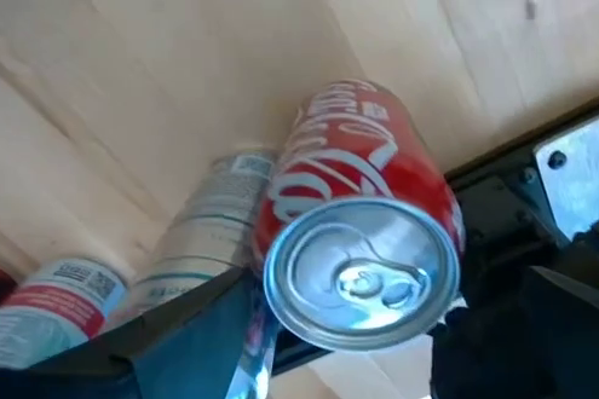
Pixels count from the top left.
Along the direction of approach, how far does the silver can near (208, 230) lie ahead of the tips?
40 mm

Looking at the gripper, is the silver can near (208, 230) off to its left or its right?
left

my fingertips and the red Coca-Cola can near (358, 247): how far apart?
15 mm

